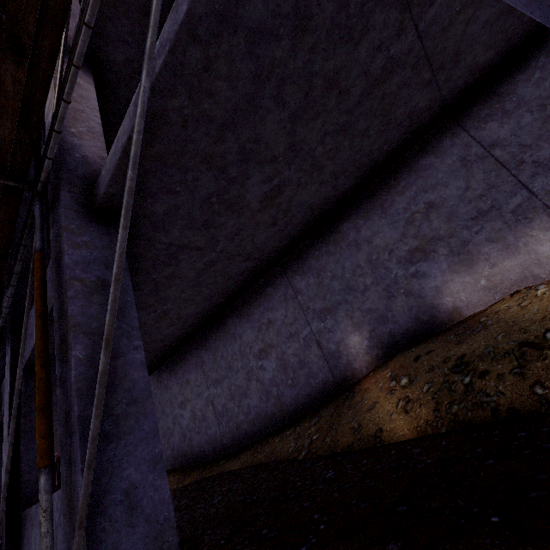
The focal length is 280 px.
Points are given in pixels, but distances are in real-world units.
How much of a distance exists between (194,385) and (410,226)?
7264 mm

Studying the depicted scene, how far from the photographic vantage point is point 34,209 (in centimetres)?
318

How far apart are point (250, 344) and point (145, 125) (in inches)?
207

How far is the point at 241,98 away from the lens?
286cm

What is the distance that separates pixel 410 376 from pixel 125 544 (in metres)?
3.05

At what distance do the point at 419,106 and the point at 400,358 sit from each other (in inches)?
142

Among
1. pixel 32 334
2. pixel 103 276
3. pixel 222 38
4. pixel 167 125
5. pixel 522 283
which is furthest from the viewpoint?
pixel 32 334

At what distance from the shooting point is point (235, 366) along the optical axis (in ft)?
23.4

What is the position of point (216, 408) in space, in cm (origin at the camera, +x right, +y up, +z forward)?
(-159, -365, 752)

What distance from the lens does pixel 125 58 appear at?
5.39 metres

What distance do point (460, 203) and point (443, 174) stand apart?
54 cm

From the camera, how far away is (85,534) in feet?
6.17

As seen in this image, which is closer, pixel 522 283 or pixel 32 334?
pixel 522 283

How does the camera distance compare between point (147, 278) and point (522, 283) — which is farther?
point (147, 278)

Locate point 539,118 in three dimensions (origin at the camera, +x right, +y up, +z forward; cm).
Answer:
(347, 206, 361)

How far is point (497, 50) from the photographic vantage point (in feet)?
11.8

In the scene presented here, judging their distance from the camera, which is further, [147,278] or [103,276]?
[147,278]

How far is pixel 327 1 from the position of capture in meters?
2.43

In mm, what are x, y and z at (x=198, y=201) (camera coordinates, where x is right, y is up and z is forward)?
(-1065, 1029, 3850)

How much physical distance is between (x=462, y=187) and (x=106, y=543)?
18.2ft

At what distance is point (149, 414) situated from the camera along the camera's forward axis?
255cm

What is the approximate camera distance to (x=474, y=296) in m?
3.92

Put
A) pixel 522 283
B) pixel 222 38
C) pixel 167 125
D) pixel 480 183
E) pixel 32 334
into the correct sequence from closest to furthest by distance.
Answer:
pixel 222 38
pixel 167 125
pixel 522 283
pixel 480 183
pixel 32 334
